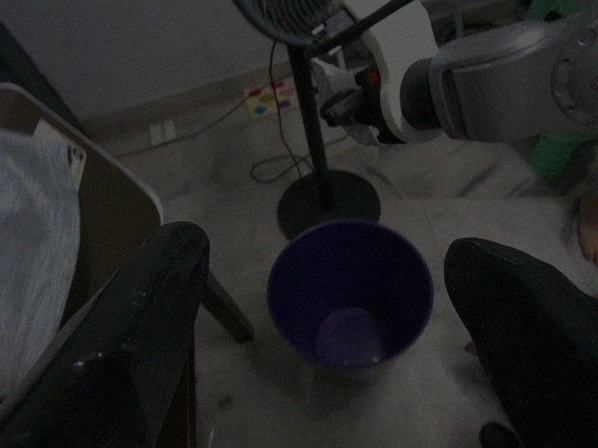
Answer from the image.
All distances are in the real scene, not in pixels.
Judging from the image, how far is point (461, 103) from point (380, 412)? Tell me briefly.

~726 mm

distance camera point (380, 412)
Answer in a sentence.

That's 774 mm.

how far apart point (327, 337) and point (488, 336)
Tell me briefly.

Estimated: 812 mm.

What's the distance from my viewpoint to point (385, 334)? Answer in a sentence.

Point (385, 334) sits about 833 mm away.

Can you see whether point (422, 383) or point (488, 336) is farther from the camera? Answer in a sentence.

The more distant is point (422, 383).

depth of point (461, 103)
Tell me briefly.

215 mm from the camera.

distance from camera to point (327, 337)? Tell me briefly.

Somewhere near 860 mm.

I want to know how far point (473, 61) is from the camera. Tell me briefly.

Maybe 201 mm.

